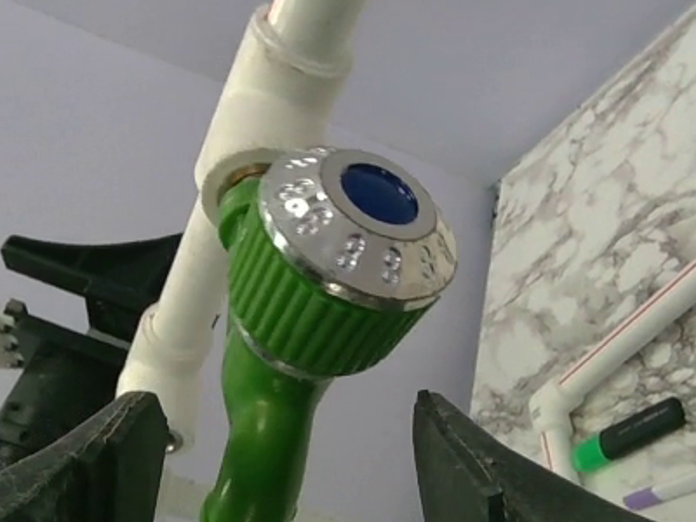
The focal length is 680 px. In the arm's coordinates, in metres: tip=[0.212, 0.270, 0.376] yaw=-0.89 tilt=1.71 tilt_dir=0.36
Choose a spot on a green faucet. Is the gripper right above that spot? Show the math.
Green faucet: at (293, 361)
Where the gripper would land: (285, 412)
Gap right in the image ≈ 0.023 m
Gap up in the image ≈ -0.016 m (as if seen from straight overhead; perspective puts the point's pixel above the landing spot)
Image right, in the arm's axes = (cos(yaw), sin(yaw)) = (cos(-0.89), sin(-0.89)) = (0.629, -0.777)
Image up, in the arm's axes = (-sin(yaw), cos(yaw)) = (0.777, 0.629)
Move = gap right * image right + gap up * image up = 0.023 * (0.629, -0.777) + (-0.016) * (0.777, 0.629) = (0.002, -0.028) m
Target = tip + move = (0.212, 0.270) + (0.002, -0.028) = (0.214, 0.242) m
Length of the move = sqrt(0.002^2 + (-0.028)^2) = 0.028 m
Lined up (within 0.02 m)? 0.028 >= 0.02, so no
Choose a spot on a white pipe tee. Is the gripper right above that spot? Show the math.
White pipe tee: at (274, 58)
Where the gripper would land: (285, 412)
Gap right in the image ≈ 0.054 m
Gap up in the image ≈ 0.085 m
Image right, in the arm's axes = (cos(yaw), sin(yaw)) = (cos(-0.89), sin(-0.89)) = (0.629, -0.777)
Image up, in the arm's axes = (-sin(yaw), cos(yaw)) = (0.777, 0.629)
Move = gap right * image right + gap up * image up = 0.054 * (0.629, -0.777) + 0.085 * (0.777, 0.629) = (0.100, 0.012) m
Target = tip + move = (0.212, 0.270) + (0.100, 0.012) = (0.312, 0.282) m
Length of the move = sqrt(0.100^2 + 0.012^2) = 0.101 m
Lined up (within 0.02 m)? 0.101 >= 0.02, so no
